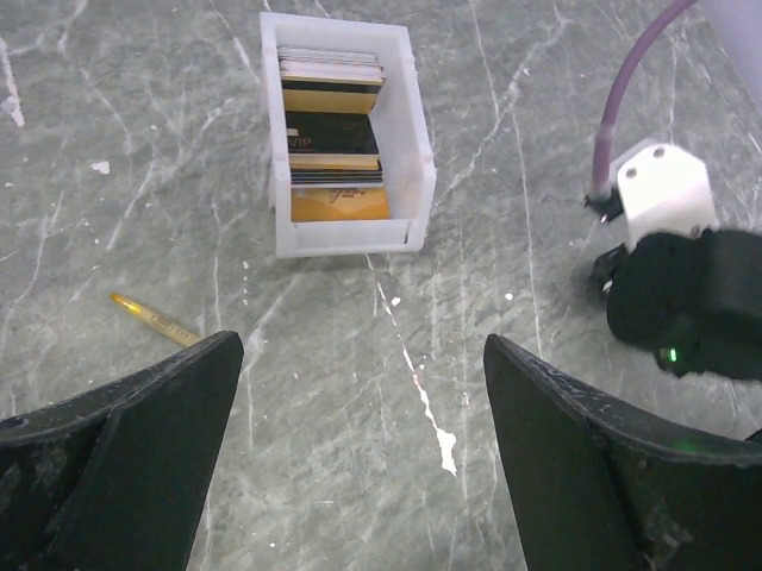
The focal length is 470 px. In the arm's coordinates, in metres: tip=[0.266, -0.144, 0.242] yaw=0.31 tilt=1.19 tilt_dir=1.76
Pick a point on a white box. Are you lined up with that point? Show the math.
White box: at (398, 121)
Where the gripper would land, going straight down: (299, 396)
Offset right in the picture ~ 0.062 m
Offset up in the picture ~ 0.223 m
Picture right, in the arm's axes = (cos(yaw), sin(yaw)) = (cos(0.31), sin(0.31)) = (0.952, 0.305)
Picture up, in the arm's axes = (-sin(yaw), cos(yaw)) = (-0.305, 0.952)
Move = offset right * picture right + offset up * picture up = 0.062 * (0.952, 0.305) + 0.223 * (-0.305, 0.952) = (-0.009, 0.231) m
New position = tip + move = (0.266, -0.144) + (-0.009, 0.231) = (0.257, 0.087) m
Distance to move = sqrt((-0.009)**2 + 0.231**2) = 0.231 m
Lined up (within 0.02 m)? 0.231 >= 0.02, so no
